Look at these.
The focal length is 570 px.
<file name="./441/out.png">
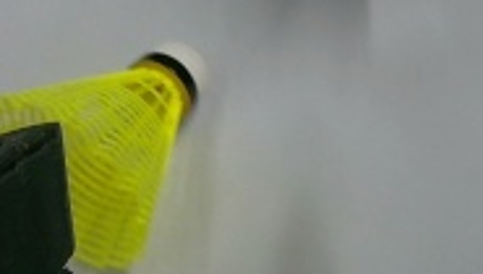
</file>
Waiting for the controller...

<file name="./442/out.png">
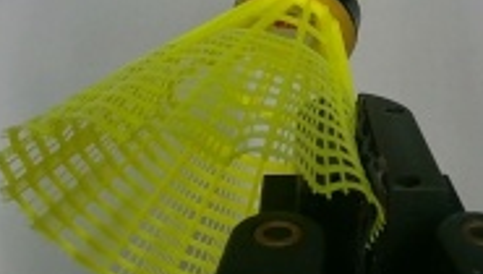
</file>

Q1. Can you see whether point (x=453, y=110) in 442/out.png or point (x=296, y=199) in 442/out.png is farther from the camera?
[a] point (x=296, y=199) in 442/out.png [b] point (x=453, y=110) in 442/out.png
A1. b

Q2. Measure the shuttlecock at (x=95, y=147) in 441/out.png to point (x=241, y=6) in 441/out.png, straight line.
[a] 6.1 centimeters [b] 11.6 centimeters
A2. b

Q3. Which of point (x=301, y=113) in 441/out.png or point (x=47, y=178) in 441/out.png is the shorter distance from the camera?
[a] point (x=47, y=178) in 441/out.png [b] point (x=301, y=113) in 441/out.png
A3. a

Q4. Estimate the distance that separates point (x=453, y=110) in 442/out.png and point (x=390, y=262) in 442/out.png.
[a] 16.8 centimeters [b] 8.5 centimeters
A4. a

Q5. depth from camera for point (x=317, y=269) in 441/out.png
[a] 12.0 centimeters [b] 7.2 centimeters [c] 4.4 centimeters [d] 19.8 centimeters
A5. d

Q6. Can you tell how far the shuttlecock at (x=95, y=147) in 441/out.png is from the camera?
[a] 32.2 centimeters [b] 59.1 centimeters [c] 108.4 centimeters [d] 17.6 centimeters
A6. d

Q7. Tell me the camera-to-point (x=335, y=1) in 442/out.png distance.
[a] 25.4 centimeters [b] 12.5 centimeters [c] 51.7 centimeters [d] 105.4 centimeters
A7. b

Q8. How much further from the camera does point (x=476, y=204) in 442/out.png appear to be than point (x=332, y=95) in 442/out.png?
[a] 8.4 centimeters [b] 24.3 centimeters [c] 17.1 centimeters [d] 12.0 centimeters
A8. d

